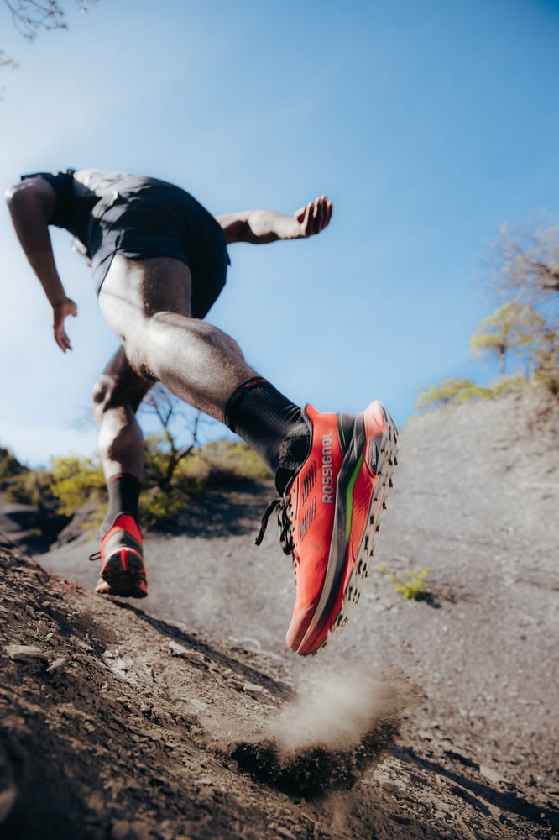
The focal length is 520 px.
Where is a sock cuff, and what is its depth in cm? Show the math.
Location: (241, 396)
Edges: (224, 422), (258, 376)
Span in pixels = √((258 - 224)² + (422 - 376)²) = 57 px
Physical span ≈ 6.3 cm
Depth = focal length · physical span / span in pixels = 520 · 6.3 / 57 = 57.5 cm
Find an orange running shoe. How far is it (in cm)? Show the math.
Location: (335, 517)
Edges: (305, 653), (375, 401)
Span in pixels = √((375 - 305)² + (653 - 401)²) = 262 px
Physical span ≈ 29.6 cm
Depth = focal length · physical span / span in pixels = 520 · 29.6 / 262 = 58.7 cm
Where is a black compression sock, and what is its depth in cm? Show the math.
Location: (269, 427)
Edges: (242, 384), (297, 469)
Span in pixels = √((297 - 242)² + (469 - 384)²) = 101 px
Physical span ≈ 11.5 cm
Depth = focal length · physical span / span in pixels = 520 · 11.5 / 101 = 59.2 cm
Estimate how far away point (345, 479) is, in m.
0.591
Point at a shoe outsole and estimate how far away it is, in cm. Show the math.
Location: (369, 534)
Edges: (316, 653), (389, 416)
Span in pixels = √((389 - 316)² + (653 - 416)²) = 248 px
Physical span ≈ 28.3 cm
Depth = focal length · physical span / span in pixels = 520 · 28.3 / 248 = 59.3 cm
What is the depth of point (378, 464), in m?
0.590
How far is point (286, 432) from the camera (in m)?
0.595
